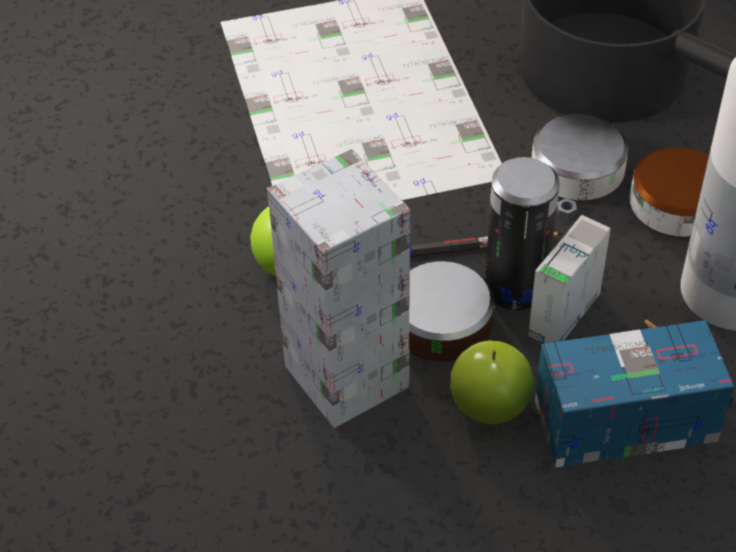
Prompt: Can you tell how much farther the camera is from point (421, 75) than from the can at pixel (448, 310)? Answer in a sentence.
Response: Point (421, 75) is farther from the camera than the can at pixel (448, 310) by 0.244 metres.

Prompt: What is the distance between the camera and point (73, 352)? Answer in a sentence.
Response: The distance from the camera to point (73, 352) comes out to 1.151 metres.

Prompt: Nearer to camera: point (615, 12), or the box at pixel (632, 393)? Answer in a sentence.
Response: For point (615, 12) versus the box at pixel (632, 393), closer to the camera is the box at pixel (632, 393).

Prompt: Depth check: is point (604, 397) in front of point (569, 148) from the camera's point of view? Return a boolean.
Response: True

